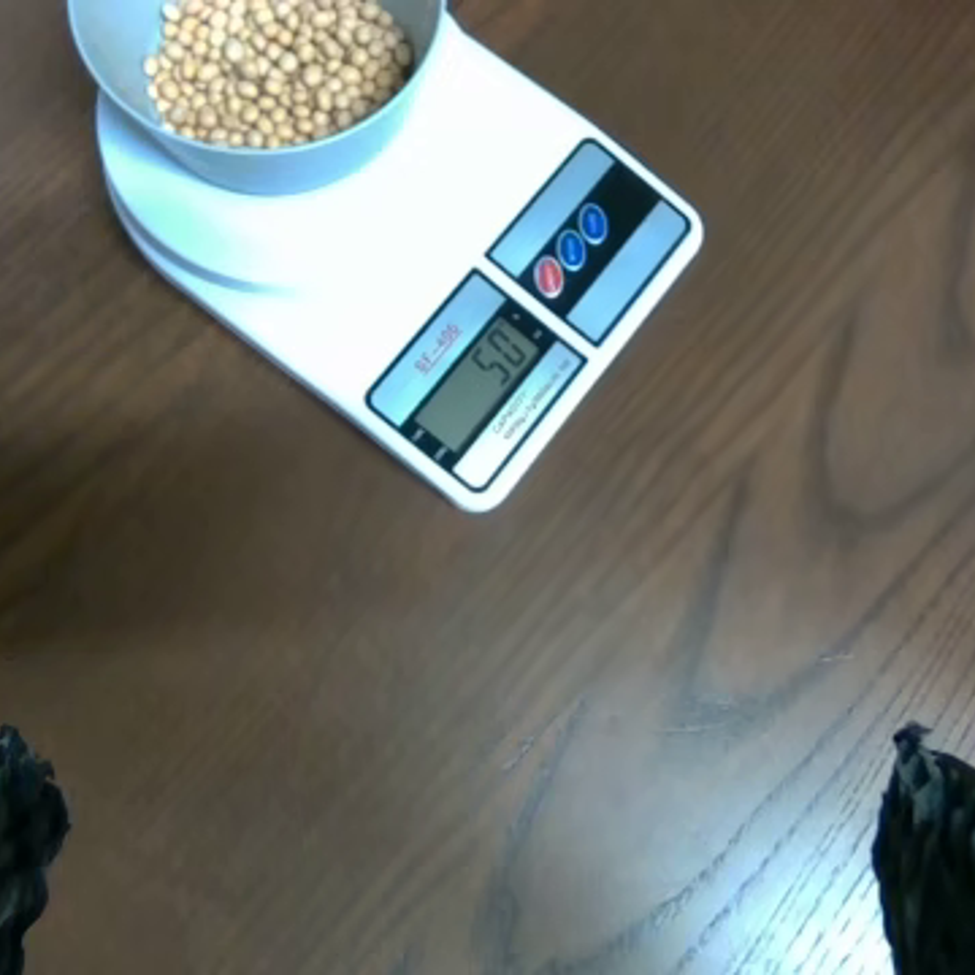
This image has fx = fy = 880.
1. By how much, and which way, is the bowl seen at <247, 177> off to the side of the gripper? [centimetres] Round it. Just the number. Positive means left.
+8
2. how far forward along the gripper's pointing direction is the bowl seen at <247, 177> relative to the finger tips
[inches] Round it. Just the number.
10
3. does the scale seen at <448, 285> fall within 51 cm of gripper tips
yes
